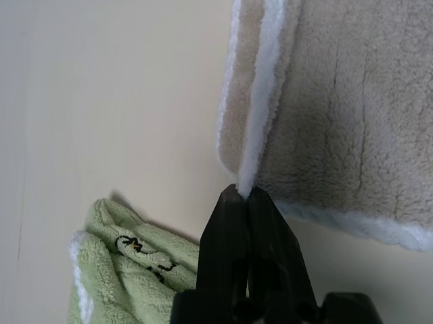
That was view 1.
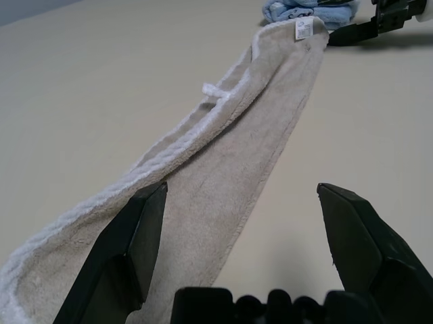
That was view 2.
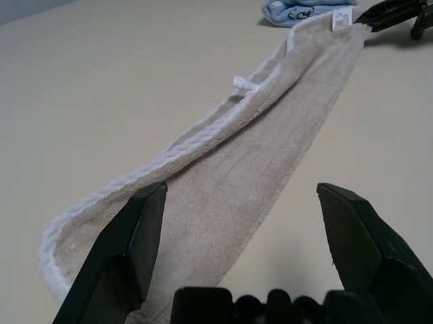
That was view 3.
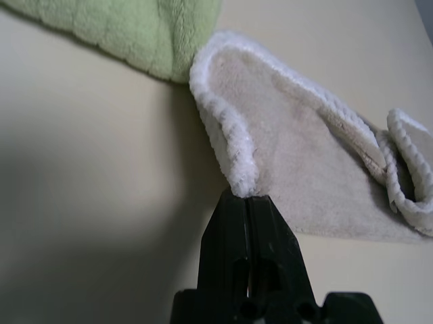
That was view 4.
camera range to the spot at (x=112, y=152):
12.6 centimetres
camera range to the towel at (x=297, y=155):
17.6 centimetres
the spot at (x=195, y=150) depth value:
15.5 centimetres
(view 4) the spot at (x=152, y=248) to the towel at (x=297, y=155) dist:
10.8 centimetres
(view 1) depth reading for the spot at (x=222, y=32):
16.8 centimetres
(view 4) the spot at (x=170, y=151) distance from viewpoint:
14.5 centimetres
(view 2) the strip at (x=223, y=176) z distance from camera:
23.0 centimetres
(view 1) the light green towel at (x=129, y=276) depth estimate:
14.6 centimetres
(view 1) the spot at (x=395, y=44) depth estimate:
10.8 centimetres
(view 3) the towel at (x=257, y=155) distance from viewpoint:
23.7 centimetres
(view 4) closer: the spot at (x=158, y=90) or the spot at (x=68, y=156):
The spot at (x=68, y=156)
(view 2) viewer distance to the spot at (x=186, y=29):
53.2 centimetres
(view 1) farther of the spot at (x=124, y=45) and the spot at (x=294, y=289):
The spot at (x=124, y=45)
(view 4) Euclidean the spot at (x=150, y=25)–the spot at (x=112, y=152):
7.2 centimetres
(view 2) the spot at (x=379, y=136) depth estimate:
24.6 centimetres
